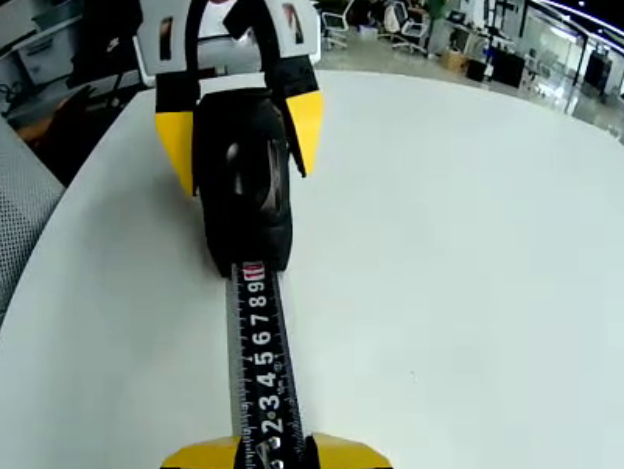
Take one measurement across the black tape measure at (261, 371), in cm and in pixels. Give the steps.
Actual span ≈ 2.3 cm
Edges: (237, 375), (291, 368)
Span in pixels = √((291 − 237)² + (375 − 368)²) = 54 px
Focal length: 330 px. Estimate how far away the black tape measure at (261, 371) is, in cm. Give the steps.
Distance = focal length × actual span ÷ span in pixels = 330 × 2.3 ÷ 54 = 14.1 cm
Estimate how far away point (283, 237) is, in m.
0.163
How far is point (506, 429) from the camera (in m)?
0.115
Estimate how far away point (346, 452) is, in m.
0.088
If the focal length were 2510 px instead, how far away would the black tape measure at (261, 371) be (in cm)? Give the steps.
Distance = focal length × actual span ÷ span in pixels = 2510 × 2.3 ÷ 54 = 106.9 cm
